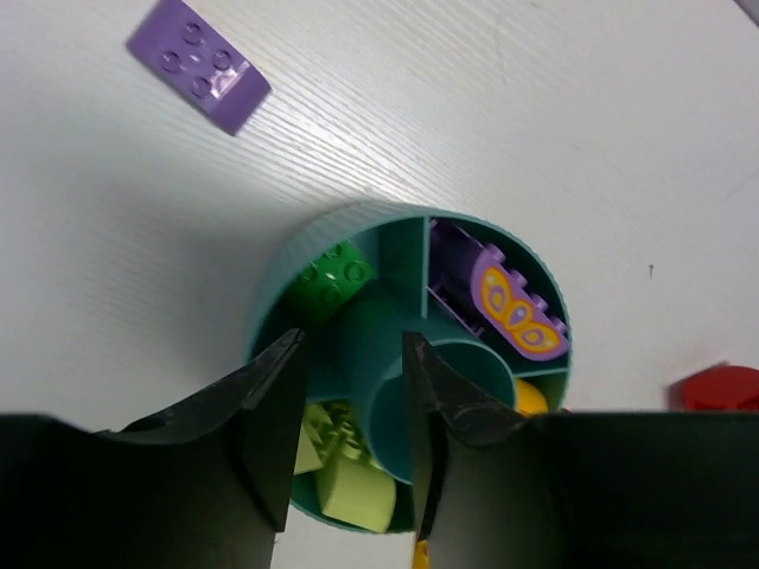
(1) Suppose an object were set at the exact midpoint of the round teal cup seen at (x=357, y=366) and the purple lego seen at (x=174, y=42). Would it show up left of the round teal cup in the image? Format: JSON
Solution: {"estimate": "yes"}
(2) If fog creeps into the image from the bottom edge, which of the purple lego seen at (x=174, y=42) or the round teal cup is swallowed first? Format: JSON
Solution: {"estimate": "the round teal cup"}
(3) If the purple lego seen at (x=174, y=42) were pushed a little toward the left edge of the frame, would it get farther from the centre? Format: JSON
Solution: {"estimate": "yes"}
